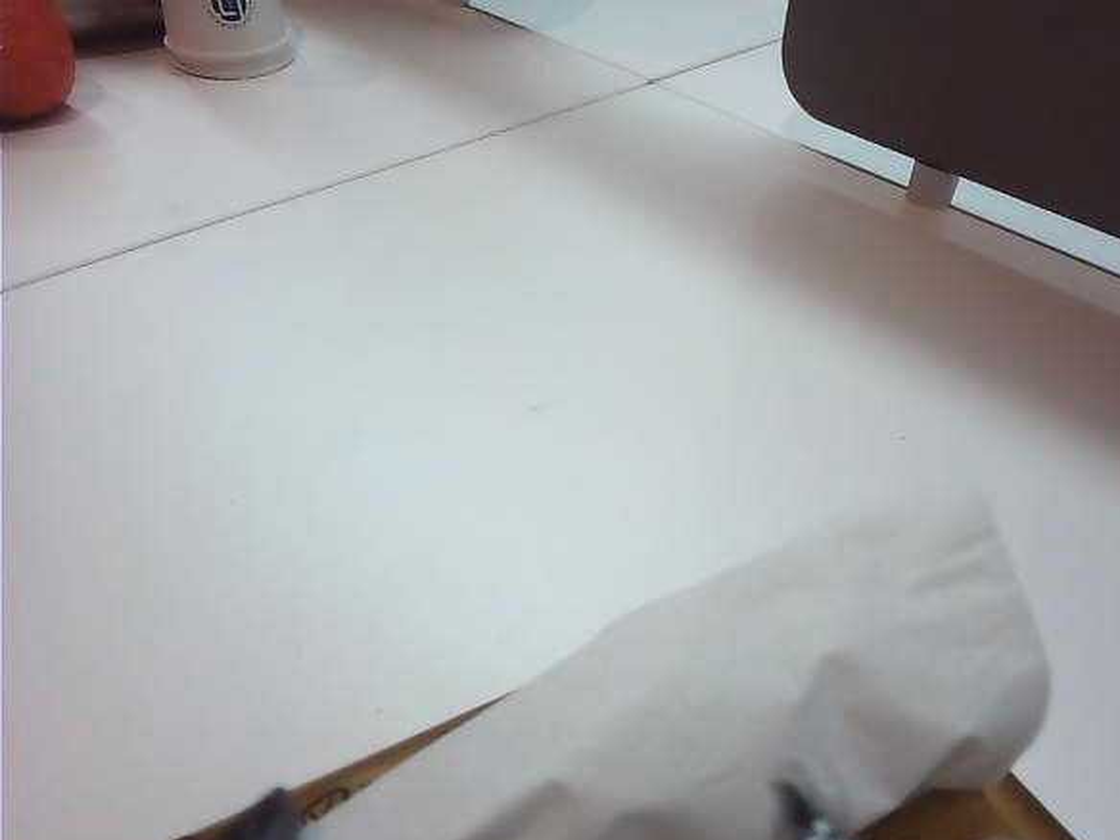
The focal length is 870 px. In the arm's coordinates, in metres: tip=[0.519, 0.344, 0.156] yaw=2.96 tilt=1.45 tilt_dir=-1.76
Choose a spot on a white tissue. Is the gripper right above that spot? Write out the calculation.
White tissue: at (871, 653)
Spot straight below the gripper: (542, 807)
Offset right in the image ≈ 0.042 m
Offset up in the image ≈ 0.025 m
Image right, in the arm's axes = (cos(yaw), sin(yaw)) = (cos(2.96), sin(2.96)) = (-0.984, 0.181)
Image up, in the arm's axes = (-sin(yaw), cos(yaw)) = (-0.181, -0.984)
Move = offset right * image right + offset up * image up = 0.042 * (-0.984, 0.181) + 0.025 * (-0.181, -0.984) = (-0.046, -0.017) m
Goal = tip + move = (0.519, 0.344) + (-0.046, -0.017) = (0.473, 0.327) m
Length of the move = sqrt((-0.046)^2 + (-0.017)^2) = 0.049 m
Lined up (within 0.02 m)? 0.049 >= 0.02, so no
